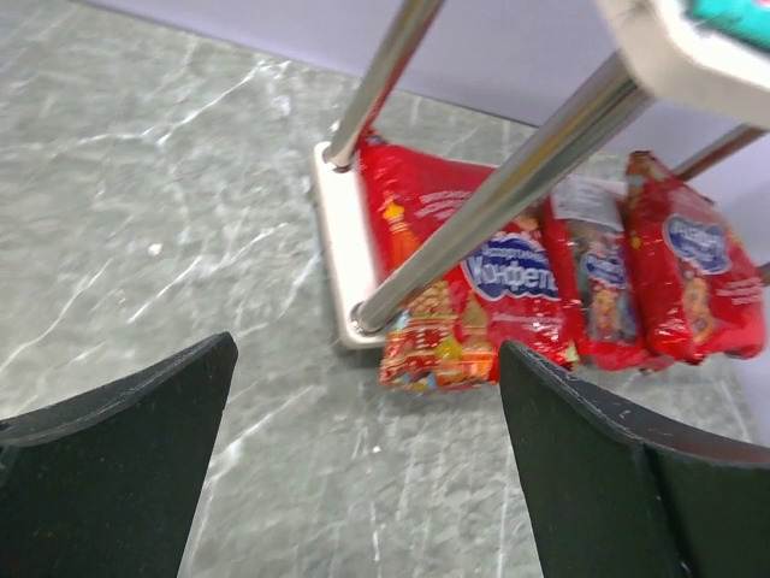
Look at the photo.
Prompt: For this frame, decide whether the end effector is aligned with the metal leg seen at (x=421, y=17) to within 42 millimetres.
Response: yes

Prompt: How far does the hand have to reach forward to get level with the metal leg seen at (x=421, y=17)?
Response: 246 millimetres

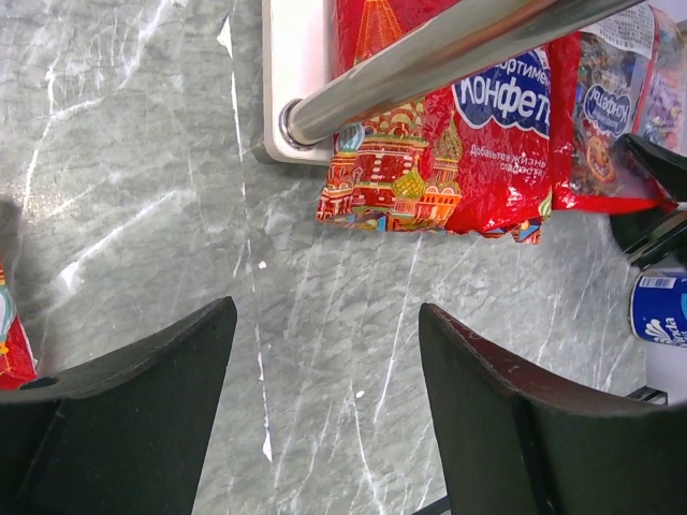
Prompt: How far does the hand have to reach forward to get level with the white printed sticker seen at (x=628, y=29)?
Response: 278 millimetres

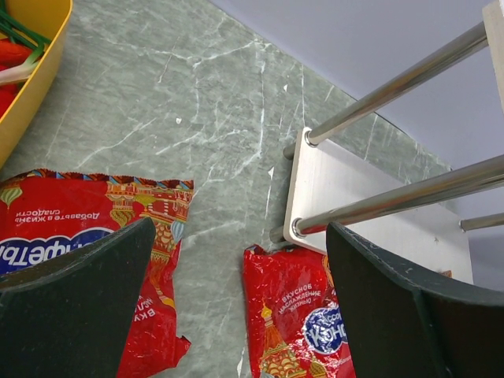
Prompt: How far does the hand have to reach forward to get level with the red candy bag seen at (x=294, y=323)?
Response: 52 millimetres

